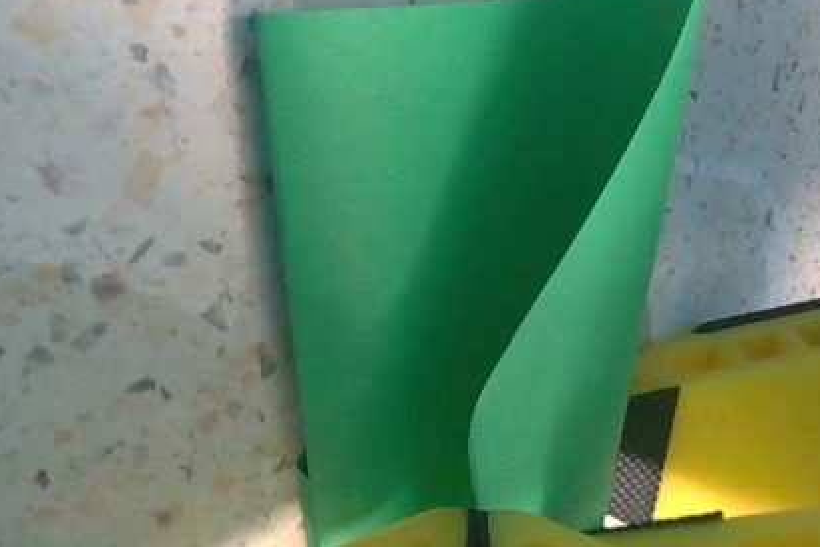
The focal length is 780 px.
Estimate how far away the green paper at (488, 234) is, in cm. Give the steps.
Physical size: about 5.0 cm
Edges: (284, 257), (662, 216)
Size in the image = sqrt((662 - 284)^2 + (257 - 216)^2) = 380 px
Distance from the camera = focal length * physical size / size in the image = 780 * 5.0 / 380 = 10.3 cm
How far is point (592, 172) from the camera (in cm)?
10.1
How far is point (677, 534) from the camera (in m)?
0.096
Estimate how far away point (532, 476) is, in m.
0.099
